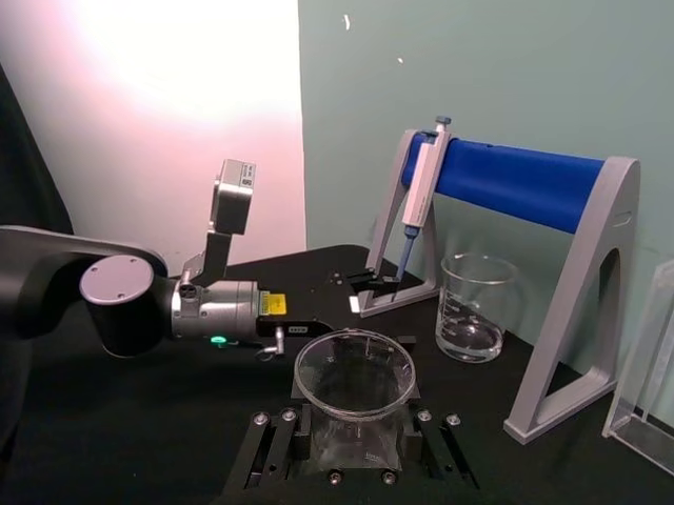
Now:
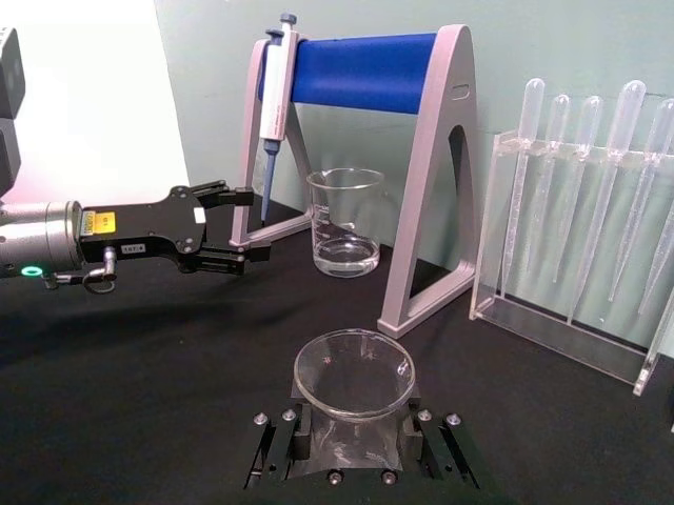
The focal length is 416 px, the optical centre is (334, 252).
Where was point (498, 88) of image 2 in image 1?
[658, 207]
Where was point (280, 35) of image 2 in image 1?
[435, 135]
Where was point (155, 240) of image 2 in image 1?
[317, 325]
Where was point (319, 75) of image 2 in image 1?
[468, 174]
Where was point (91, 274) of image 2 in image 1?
[265, 350]
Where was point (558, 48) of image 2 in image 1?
out of view
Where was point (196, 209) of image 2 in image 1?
[351, 298]
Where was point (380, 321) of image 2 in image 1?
[507, 422]
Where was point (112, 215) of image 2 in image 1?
[283, 297]
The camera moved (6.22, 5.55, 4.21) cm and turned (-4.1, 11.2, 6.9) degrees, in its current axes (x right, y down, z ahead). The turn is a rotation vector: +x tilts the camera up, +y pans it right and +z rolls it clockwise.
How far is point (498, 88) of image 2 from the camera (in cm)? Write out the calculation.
Match in image 1: (658, 207)
Lens distortion: small
Without the rotation = (658, 207) rotated by (4.1, -11.2, -6.9) degrees = (538, 153)
Shift in y = 153 − 88 = 65 px
Pixels from centre = 153 − 252 = -99 px
Depth = (focal length × move down − pixels from centre × move ahead) / shift = (416 × 5.55 − (-99) × 4.21) / 65 = (2308.8 − (-416.79)) / 65 = 2725.59 / 65 = 41.9 cm
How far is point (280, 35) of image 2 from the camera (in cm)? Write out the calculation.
Match in image 1: (435, 135)
Lens distortion: small
Without the rotation = (435, 135) rotated by (4.1, -11.2, -6.9) degrees = (337, 99)
Shift in y = 99 − 35 = 64 px
Pixels from centre = 99 − 252 = -153 px
Depth = (focal length × move down − pixels from centre × move ahead) / shift = (416 × 5.55 − (-153) × 4.21) / 64 = (2308.8 − (-644.13)) / 64 = 2952.93 / 64 = 46.1 cm
